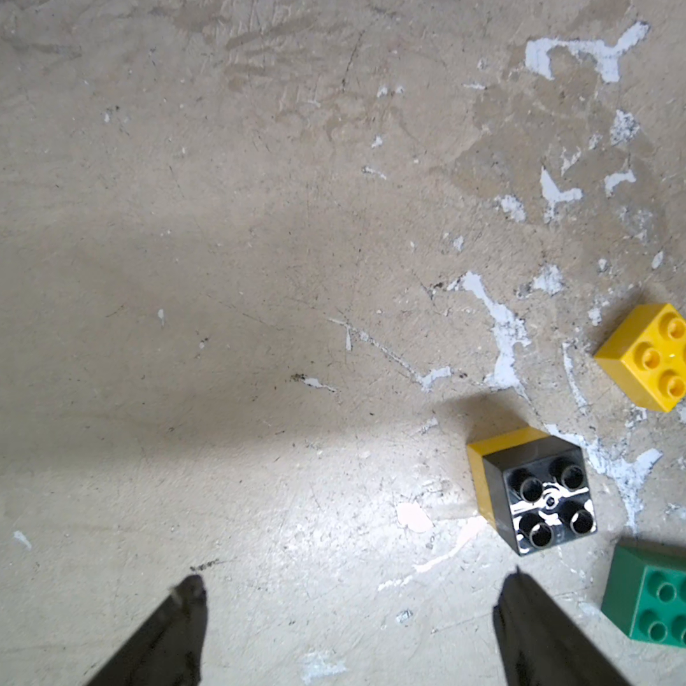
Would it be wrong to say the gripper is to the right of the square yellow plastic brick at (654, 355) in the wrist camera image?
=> yes
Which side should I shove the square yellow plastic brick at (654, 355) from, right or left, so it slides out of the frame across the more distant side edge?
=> right
